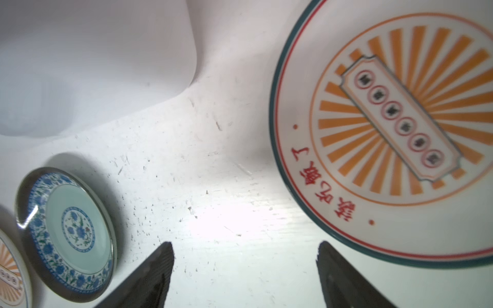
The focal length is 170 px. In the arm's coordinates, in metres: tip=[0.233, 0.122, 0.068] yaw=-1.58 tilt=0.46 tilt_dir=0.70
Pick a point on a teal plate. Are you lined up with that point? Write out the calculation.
Teal plate: pixel (69, 231)
Going straight down, the gripper lands at: (264, 206)
Error right in the picture ≈ -0.239 m
Error up in the picture ≈ -0.054 m
Picture right, in the arm's axes = (cos(yaw), sin(yaw)) = (cos(-1.58), sin(-1.58)) = (-0.009, -1.000)
Picture up, in the arm's axes = (-sin(yaw), cos(yaw)) = (1.000, -0.009)
Move = error right · picture right + error up · picture up = -0.239 · (-0.009, -1.000) + (-0.054) · (1.000, -0.009) = (-0.052, 0.239) m
New position = tip + move = (0.233, 0.122) + (-0.052, 0.239) = (0.181, 0.361) m
Length of the move = √((-0.052)² + 0.239²) = 0.245 m
Lined up (within 0.02 m)? 0.245 ≥ 0.02, so no
